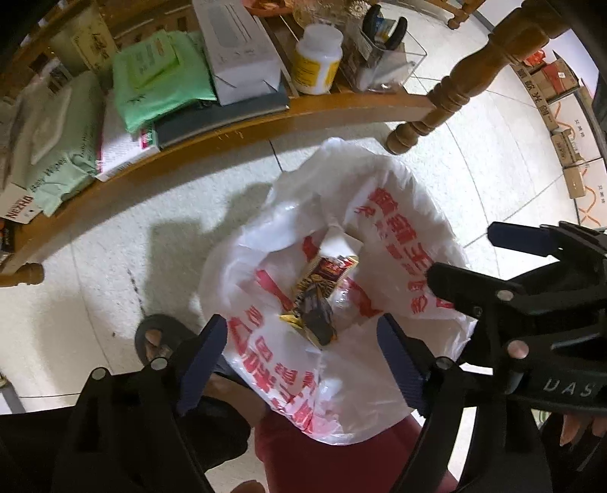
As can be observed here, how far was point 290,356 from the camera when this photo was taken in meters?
0.245

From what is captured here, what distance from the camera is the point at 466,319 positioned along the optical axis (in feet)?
0.662

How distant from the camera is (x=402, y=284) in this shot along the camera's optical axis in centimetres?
29.5

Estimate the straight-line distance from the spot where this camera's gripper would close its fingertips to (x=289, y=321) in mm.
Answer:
186

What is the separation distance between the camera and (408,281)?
0.933 feet

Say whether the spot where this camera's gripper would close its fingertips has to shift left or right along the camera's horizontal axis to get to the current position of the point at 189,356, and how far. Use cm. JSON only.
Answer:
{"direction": "left", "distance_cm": 4.4}

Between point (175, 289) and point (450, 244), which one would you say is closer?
point (450, 244)

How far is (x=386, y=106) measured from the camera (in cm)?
25.3

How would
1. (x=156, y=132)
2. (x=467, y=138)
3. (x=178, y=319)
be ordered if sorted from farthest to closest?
(x=467, y=138) > (x=178, y=319) > (x=156, y=132)

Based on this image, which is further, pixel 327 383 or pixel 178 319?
pixel 178 319

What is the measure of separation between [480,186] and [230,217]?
64.4cm

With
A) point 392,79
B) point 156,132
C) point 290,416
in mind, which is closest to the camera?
point 290,416

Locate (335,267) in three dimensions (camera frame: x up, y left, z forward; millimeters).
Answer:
(-20, -52, 353)

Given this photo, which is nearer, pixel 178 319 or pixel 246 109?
pixel 246 109

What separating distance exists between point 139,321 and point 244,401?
246 millimetres

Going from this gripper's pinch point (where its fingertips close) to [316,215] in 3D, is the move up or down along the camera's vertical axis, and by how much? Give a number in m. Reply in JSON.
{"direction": "up", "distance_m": 0.070}

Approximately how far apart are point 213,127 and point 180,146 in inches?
1.64

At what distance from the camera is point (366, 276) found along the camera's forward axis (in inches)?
14.77

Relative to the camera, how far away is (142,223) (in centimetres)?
35.8

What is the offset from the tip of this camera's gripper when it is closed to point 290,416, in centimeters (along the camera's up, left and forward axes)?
(-10.3, 0.9, 3.2)

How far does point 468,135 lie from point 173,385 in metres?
0.807

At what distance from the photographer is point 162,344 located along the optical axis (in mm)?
301

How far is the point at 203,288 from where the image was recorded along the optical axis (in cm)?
16.0

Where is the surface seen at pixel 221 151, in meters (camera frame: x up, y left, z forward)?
(0.128, 0.098, 0.254)

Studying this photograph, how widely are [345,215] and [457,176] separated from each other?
0.416m

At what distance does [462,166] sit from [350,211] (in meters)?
0.452

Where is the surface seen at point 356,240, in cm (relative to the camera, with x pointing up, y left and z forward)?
(2.2, -8.3, 34.8)
